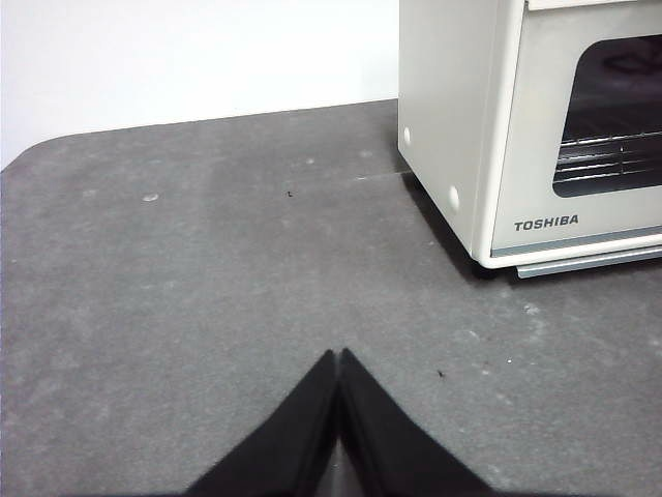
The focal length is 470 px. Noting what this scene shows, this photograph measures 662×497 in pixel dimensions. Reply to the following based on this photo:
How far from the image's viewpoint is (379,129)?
607 mm

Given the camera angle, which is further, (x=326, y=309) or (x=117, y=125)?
(x=117, y=125)

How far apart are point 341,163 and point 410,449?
47.4cm

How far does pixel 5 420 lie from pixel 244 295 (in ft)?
0.509

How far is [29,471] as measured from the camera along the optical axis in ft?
0.770

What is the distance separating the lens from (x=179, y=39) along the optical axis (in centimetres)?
63.0

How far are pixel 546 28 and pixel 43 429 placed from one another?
32.9 centimetres

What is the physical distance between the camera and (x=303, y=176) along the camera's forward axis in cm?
50.8

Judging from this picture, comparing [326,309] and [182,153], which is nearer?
[326,309]

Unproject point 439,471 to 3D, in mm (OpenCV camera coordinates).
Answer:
(14, 32, 68)

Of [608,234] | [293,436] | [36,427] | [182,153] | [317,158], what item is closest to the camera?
[293,436]

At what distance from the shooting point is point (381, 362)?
279 millimetres

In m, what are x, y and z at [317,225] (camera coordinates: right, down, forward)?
(-0.020, -0.021, 0.418)

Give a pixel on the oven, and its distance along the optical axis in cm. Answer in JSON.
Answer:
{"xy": [538, 136], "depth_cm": 25.4}

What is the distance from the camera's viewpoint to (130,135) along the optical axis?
26.15 inches

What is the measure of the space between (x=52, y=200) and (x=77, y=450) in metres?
0.344

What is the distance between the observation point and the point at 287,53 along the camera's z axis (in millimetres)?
658

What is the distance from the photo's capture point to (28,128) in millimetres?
662
